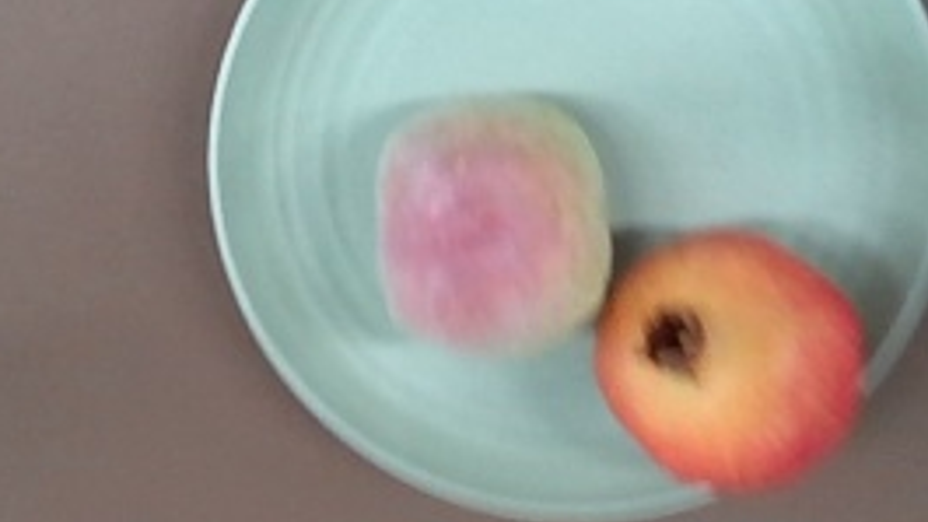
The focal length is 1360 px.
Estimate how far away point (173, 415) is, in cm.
46.4
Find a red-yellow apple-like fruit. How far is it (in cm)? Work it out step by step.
Position in the image: (730, 345)
Edge pixels: (637, 264), (827, 455)
Apparent size = sqrt((827 - 637)^2 + (455 - 264)^2) = 269 px
Real size ≈ 7.8 cm
Distance = focal length * real size / apparent size = 1360 * 7.8 / 269 = 39.4 cm
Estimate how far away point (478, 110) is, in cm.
42.8
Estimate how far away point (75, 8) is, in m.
0.44
